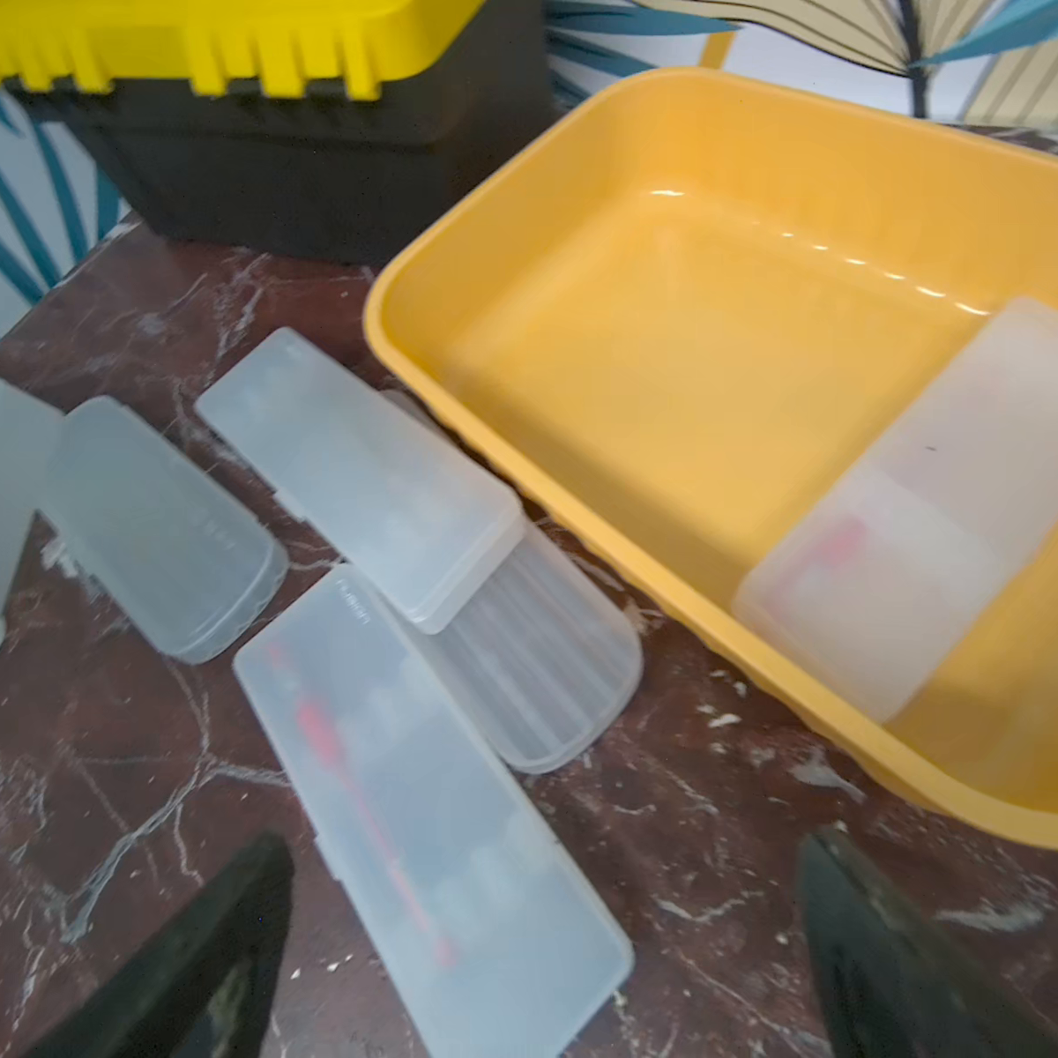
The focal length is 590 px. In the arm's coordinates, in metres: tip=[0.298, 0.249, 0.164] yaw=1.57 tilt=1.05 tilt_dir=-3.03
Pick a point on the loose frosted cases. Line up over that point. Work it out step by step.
Loose frosted cases: at (421, 823)
Where the gripper would land: (616, 905)
Offset right in the image ≈ -0.071 m
Offset up in the image ≈ 0.025 m
Image right, in the arm's axes = (cos(yaw), sin(yaw)) = (cos(1.57), sin(1.57)) = (0.001, 1.000)
Image up, in the arm's axes = (-sin(yaw), cos(yaw)) = (-1.000, 0.001)
Move = offset right * image right + offset up * image up = -0.071 * (0.001, 1.000) + 0.025 * (-1.000, 0.001) = (-0.025, -0.071) m
Target = tip + move = (0.298, 0.249) + (-0.025, -0.071) = (0.273, 0.178) m
Distance to move = sqrt((-0.025)^2 + (-0.071)^2) = 0.075 m
Lined up to begin with (within 0.02 m)? 0.075 >= 0.02, so no
